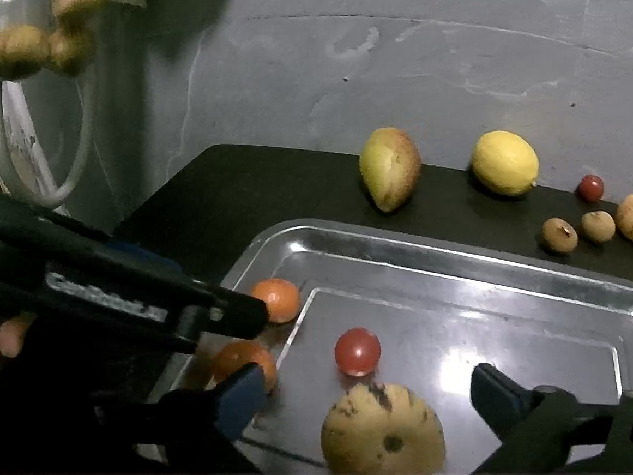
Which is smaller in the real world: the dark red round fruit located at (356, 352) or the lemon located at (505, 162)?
The dark red round fruit
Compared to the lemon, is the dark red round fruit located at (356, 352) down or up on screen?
Down
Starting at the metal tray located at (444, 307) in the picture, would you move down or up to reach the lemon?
Up
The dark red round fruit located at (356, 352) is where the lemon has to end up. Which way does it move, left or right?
Left
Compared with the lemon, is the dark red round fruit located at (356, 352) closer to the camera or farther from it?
Closer
